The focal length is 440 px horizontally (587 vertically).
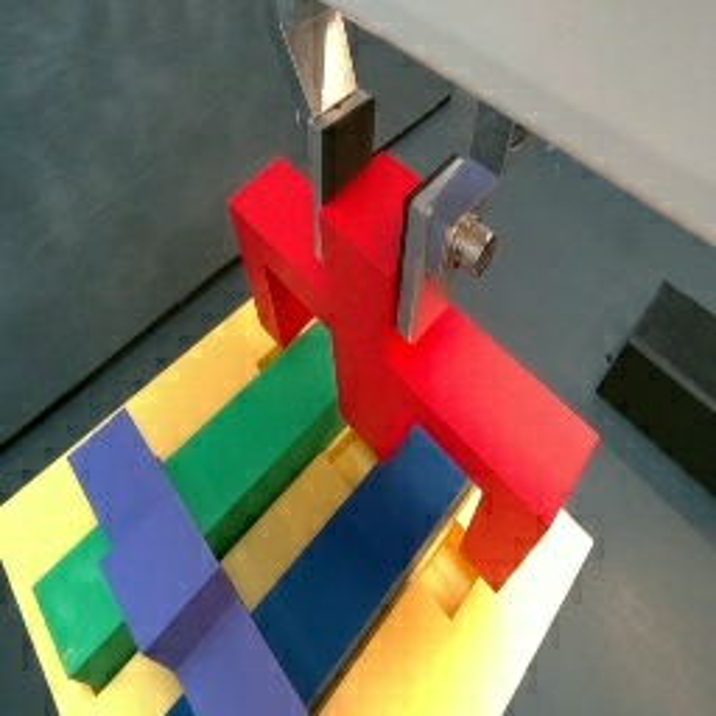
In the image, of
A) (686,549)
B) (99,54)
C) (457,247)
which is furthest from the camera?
(99,54)

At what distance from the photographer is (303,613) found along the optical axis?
18.8cm

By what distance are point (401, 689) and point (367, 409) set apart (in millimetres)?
99

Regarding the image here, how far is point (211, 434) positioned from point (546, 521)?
0.16 m

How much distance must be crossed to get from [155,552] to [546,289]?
13.94 inches

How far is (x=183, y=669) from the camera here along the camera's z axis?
0.16 metres

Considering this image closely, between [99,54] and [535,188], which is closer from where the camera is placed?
[99,54]

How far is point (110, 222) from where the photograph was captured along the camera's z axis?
0.33m

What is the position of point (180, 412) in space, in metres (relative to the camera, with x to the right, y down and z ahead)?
(-0.101, 0.023, 0.261)

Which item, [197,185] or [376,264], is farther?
[197,185]

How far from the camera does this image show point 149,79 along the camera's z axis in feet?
1.11

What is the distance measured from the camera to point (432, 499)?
0.21 metres

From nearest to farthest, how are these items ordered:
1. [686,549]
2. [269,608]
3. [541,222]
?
1. [269,608]
2. [686,549]
3. [541,222]

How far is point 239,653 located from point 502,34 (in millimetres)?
171

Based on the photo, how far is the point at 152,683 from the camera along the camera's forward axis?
198 millimetres

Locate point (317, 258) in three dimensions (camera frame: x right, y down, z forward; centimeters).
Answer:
(-1.3, -3.1, 17.7)

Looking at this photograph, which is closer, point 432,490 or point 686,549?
point 432,490

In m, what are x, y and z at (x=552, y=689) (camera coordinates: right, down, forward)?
(0.116, 0.141, 0.248)

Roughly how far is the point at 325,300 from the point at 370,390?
0.110ft

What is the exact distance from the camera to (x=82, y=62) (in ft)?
1.03

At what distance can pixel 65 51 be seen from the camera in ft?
1.02

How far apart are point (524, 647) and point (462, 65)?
0.677ft

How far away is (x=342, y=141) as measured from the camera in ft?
0.44
